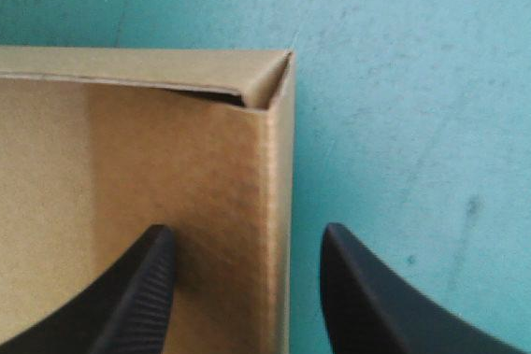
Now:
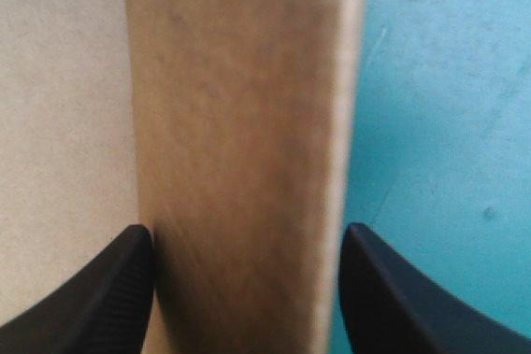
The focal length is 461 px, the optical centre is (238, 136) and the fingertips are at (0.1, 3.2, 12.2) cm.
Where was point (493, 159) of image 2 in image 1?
[408, 222]
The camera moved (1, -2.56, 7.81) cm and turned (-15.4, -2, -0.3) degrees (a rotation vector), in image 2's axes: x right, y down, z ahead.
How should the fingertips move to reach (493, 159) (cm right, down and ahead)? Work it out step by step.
Same point in image 1: (408, 222)
Lens distortion: small
With the camera's turn undone = (408, 222) rotated by (15.4, 2, 0.3) degrees = (424, 98)
Disparity in x = 424 − 493 = -69 px
Pixels from centre = 424 − 238 = 186 px
Depth = (focal length × move right − pixels from centre × move ahead) ÷ disparity = (461 × 1 − 186 × 7.81) ÷ (-69) = (461 − 1452.66) ÷ (-69) = -991.66 ÷ (-69) = 14.4 cm
Right of the camera = (x − centre x) × depth ÷ focal length = (493 − 238) × 14.4 ÷ 461 = 8.0 cm
Down from the camera = (y − centre y) × depth ÷ focal length = (159 − 136) × 14.4 ÷ 461 = 0.7 cm
Offset = (right, down, depth) − fingertips = (8.0, 0.7, 14.4) − (0.1, 3.2, 12.2) = (7.9, -2.5, 2.2) cm
Is that point where the fingertips would close? no
